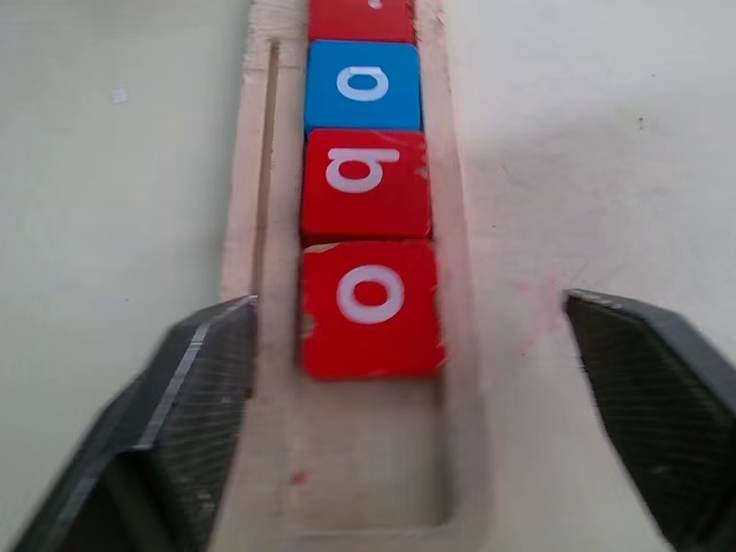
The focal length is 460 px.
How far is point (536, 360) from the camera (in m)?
0.11
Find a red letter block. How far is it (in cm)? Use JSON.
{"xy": [336, 20], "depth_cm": 13.7}
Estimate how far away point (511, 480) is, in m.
0.10
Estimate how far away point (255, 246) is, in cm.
11.7
